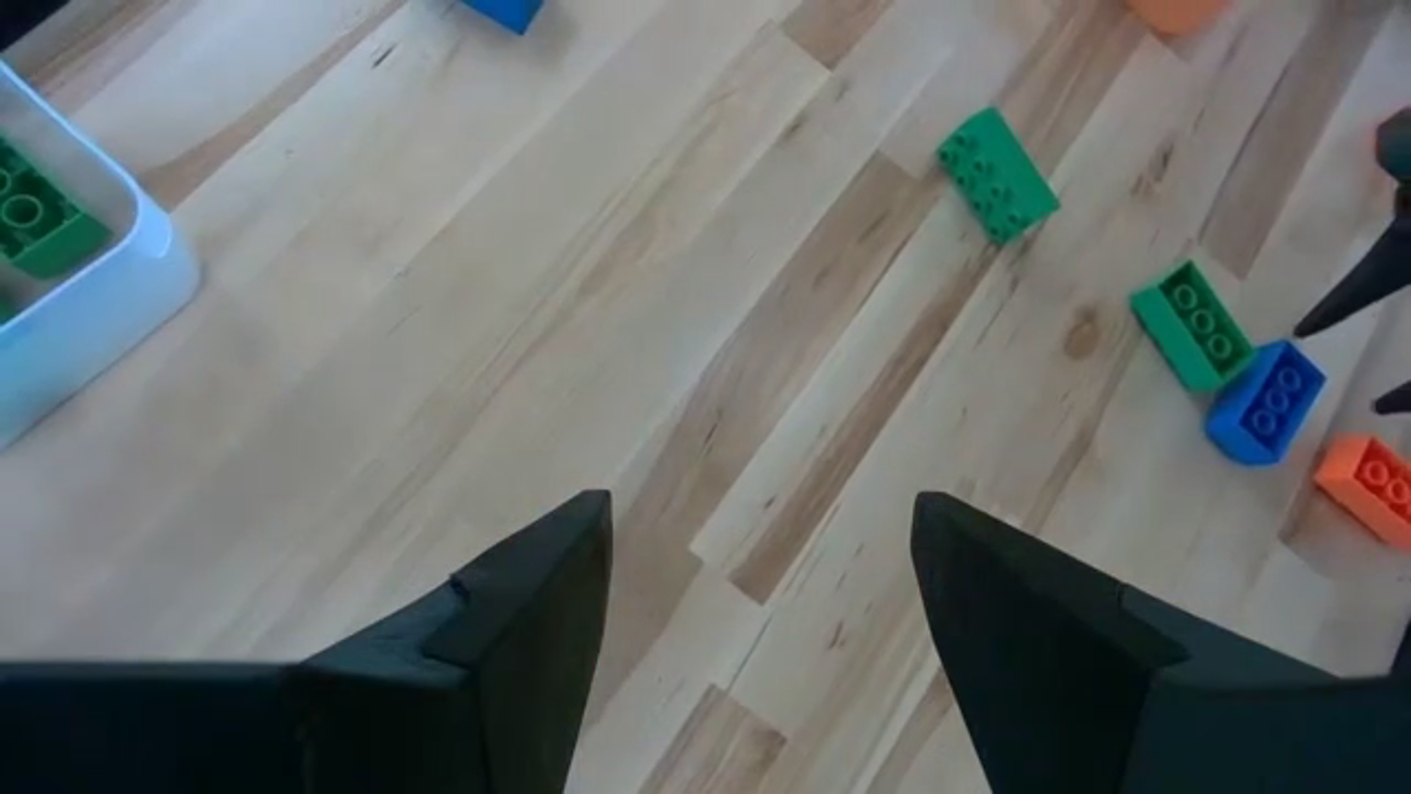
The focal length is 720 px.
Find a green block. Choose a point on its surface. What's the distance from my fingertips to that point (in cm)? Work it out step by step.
Where the fingertips would meet: pixel (776, 528), depth: about 11.0 cm
Green block: pixel (982, 153), depth: about 36.4 cm
Ahead = object depth - fingertip depth = 36.4 - 11.0 = 25.4 cm
Right of the fingertips: about 12.9 cm
Down from the fingertips: about -14.7 cm
Distance = sqrt(ahead^2 + right^2 + down^2) = sqrt(25.4^2 + 12.9^2 + (-14.7)^2) = 32.1 cm
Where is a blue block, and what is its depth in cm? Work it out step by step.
Pixel: (1266, 400)
Opposite edges: (1233, 457), (1297, 349)
Apparent size = sqrt((1297 - 1233)^2 + (457 - 349)^2) = 126 px
Physical size: about 6.9 cm
Distance from the camera = focal length * physical size / apparent size = 720 * 6.9 / 126 = 39.4 cm
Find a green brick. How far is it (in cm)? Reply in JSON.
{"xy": [51, 232], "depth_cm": 27.5}
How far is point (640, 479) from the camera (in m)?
0.32
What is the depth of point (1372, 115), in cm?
46.4
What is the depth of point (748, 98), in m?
0.37
